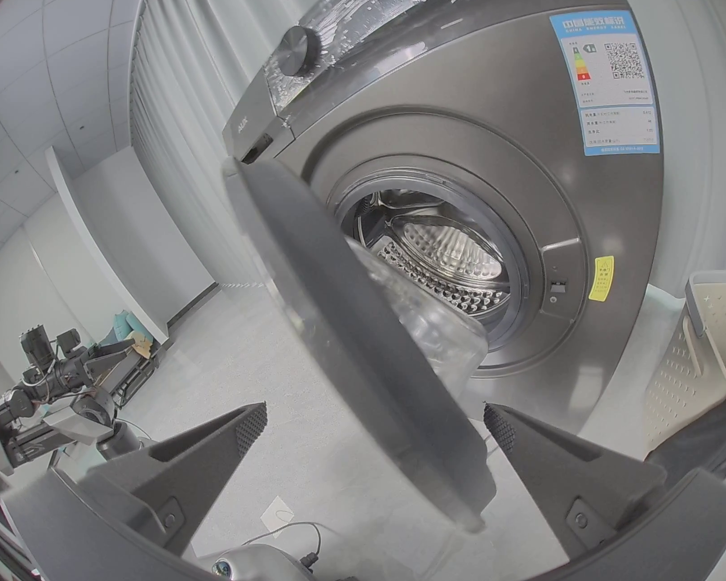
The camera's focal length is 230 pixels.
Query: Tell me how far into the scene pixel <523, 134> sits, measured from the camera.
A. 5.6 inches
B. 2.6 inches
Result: A. 5.6 inches
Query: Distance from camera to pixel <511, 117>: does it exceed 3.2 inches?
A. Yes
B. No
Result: A. Yes
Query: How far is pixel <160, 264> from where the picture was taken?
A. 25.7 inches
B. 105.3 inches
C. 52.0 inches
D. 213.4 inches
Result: B. 105.3 inches
